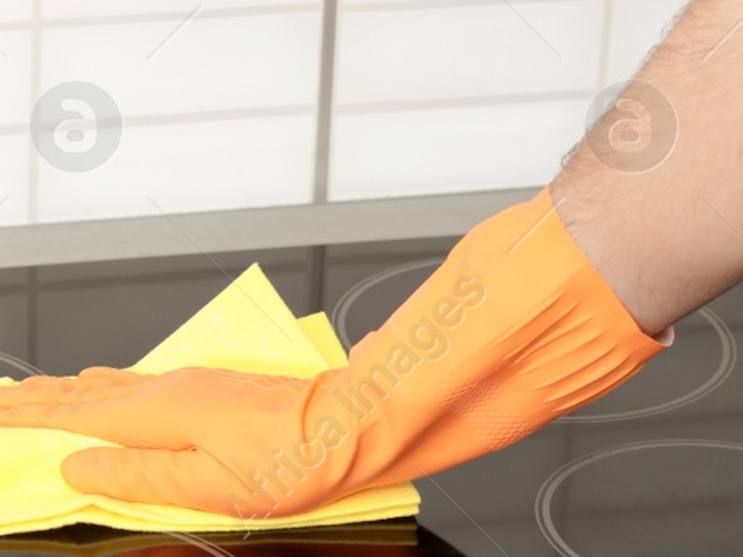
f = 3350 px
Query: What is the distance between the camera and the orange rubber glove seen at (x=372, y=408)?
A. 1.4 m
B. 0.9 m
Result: A
